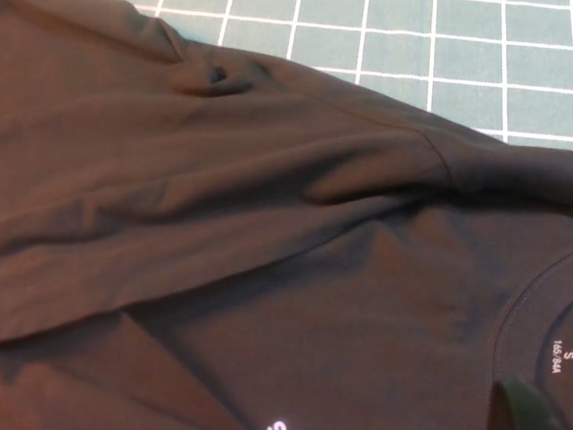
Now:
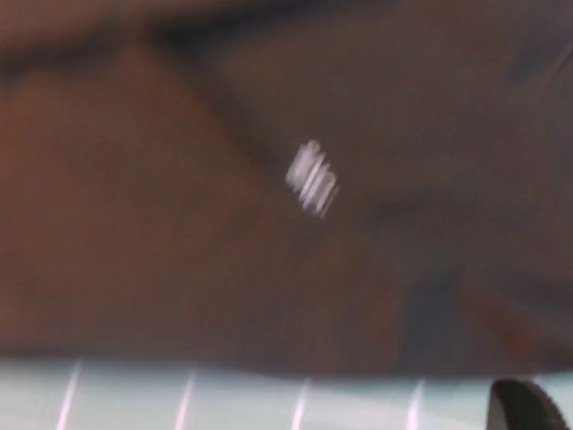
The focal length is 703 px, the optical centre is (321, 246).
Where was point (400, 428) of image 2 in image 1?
out of view
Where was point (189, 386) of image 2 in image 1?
out of view
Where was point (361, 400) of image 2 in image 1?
out of view
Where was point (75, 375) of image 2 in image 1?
out of view
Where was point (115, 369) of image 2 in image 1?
out of view
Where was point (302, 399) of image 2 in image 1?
out of view
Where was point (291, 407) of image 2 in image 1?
out of view
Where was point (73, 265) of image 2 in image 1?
out of view
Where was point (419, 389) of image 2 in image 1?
out of view
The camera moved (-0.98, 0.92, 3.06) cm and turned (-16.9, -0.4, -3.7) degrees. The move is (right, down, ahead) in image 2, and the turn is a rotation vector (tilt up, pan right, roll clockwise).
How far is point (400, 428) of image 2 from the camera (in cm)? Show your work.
Match in image 1: out of view, so can't triangulate
Depth by eye ≈ 29.3 cm
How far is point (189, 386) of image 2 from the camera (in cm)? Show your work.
Match in image 1: out of view, so can't triangulate
Depth by eye ≈ 30.0 cm
